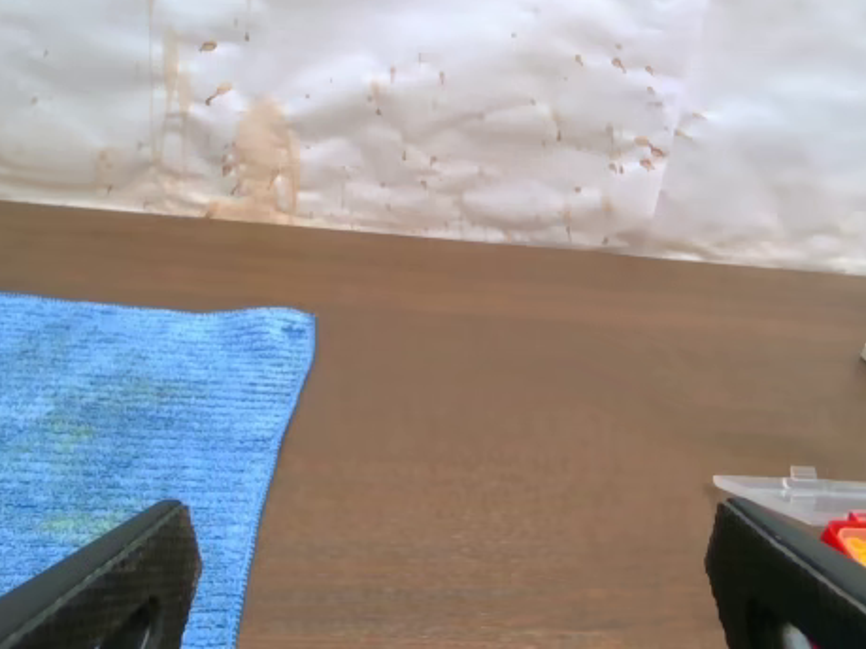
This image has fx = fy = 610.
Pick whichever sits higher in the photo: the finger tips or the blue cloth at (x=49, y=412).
the blue cloth at (x=49, y=412)
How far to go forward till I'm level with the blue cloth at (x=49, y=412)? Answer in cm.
19
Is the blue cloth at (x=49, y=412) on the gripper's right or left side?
left
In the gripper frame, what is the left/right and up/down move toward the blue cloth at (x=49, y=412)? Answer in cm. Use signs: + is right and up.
-23, -13
